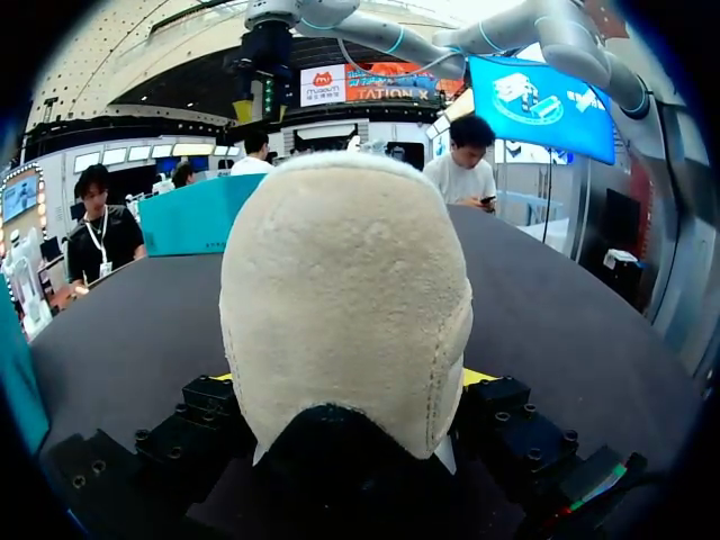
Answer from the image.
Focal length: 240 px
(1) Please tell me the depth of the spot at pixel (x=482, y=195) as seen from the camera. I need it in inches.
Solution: around 48.1 inches
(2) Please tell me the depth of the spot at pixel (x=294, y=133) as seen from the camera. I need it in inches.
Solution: around 242.1 inches
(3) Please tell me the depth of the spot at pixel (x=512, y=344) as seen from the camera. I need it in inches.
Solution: around 6.1 inches
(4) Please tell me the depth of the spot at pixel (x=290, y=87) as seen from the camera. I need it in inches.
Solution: around 201.4 inches
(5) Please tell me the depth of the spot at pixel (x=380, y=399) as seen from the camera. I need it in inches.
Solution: around 1.9 inches
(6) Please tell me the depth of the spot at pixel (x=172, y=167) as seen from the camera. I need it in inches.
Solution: around 177.4 inches
